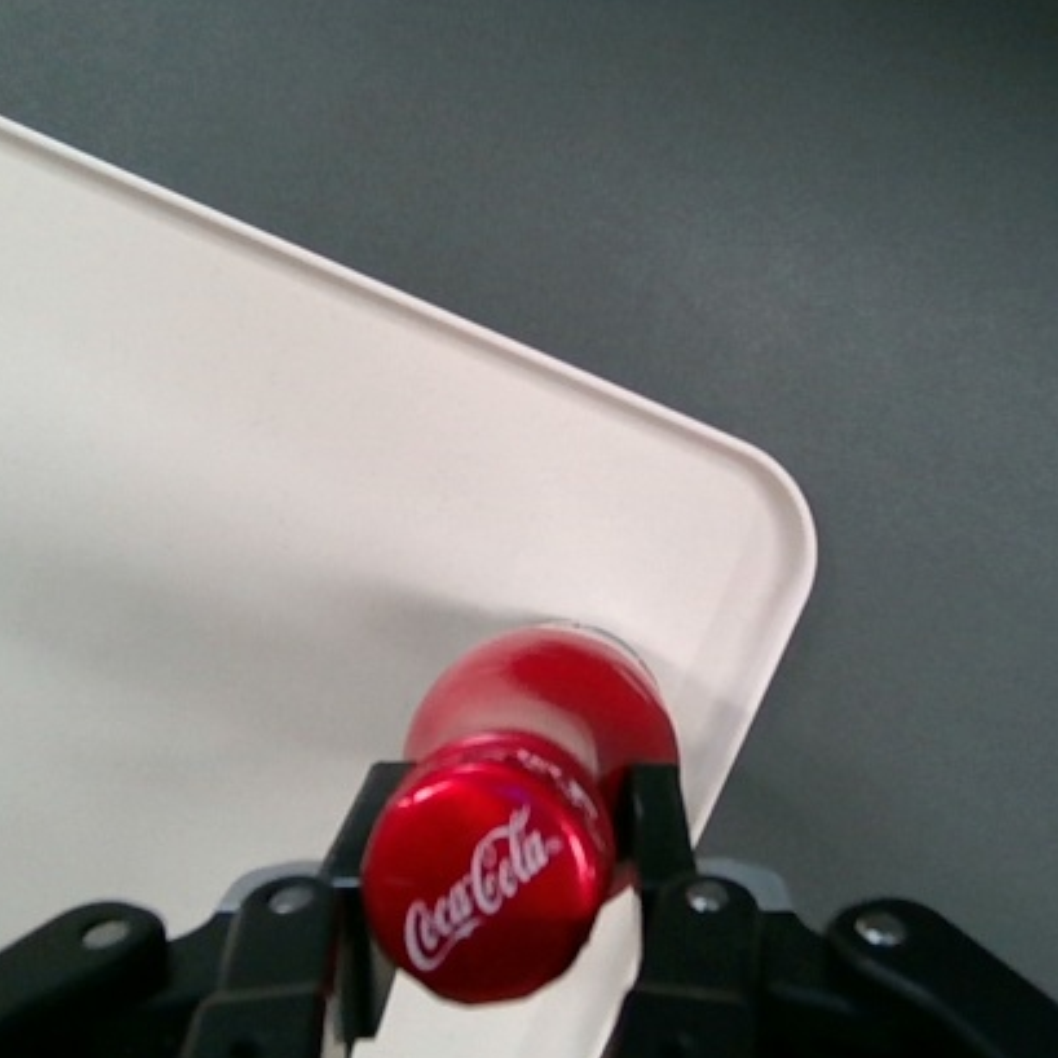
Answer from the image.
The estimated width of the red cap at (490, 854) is 1.0 inches.
